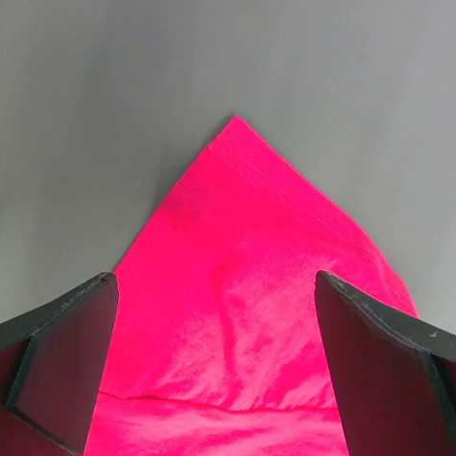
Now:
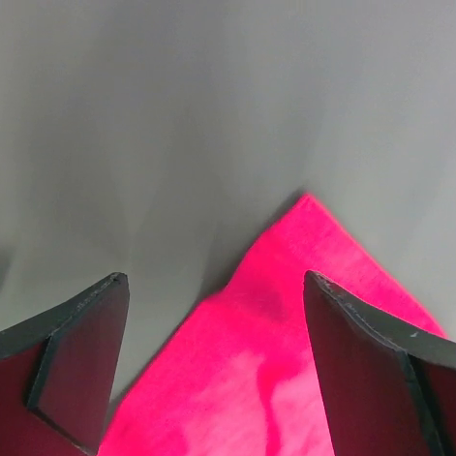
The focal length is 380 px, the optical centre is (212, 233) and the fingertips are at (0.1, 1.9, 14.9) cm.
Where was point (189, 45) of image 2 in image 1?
out of view
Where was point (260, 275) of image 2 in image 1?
[204, 185]
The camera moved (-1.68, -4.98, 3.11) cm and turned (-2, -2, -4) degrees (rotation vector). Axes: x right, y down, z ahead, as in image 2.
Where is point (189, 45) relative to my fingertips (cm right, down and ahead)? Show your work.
Match in image 1: out of view, so can't triangulate
Estimated depth ≈ 14.1 cm
Right of the camera = (x - centre x) * depth / focal length = (189 - 212) * 14.1 / 380 = -0.9 cm
Down from the camera = (y - centre y) * depth / focal length = (45 - 233) * 14.1 / 380 = -7.0 cm
From the fingertips = (right, down, depth) - fingertips = (-0.9, -7.0, 14.1) - (0.1, 1.9, 14.9) = (-1.0, -8.9, -0.8) cm
Between the fingers? no
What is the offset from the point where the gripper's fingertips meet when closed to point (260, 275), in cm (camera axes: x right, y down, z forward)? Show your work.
Match in image 1: (204, 185)
Lens distortion: small
Corrected for the turn = (204, 185) rotated by (2, 2, 4) degrees = (221, 171)
Parallax in y = 171 - 275 = -104 px
Pixels from centre = 171 - 233 = -62 px
Depth = (focal length * move down - pixels from centre * move ahead) / parallax = (380 * (-4.98) - (-62) * 3.11) / (-104) = (-1892.4 - (-192.82)) / (-104) = -1699.58 / (-104) = 16.3 cm
Right of the camera = (x - centre x) * depth / focal length = (260 - 212) * 16.3 / 380 = 2.1 cm
Down from the camera = (y - centre y) * depth / focal length = (275 - 233) * 16.3 / 380 = 1.8 cm
From the fingertips = (right, down, depth) - fingertips = (2.1, 1.8, 16.3) - (0.1, 1.9, 14.9) = (2.0, -0.1, 1.4) cm
Between the fingers? maybe
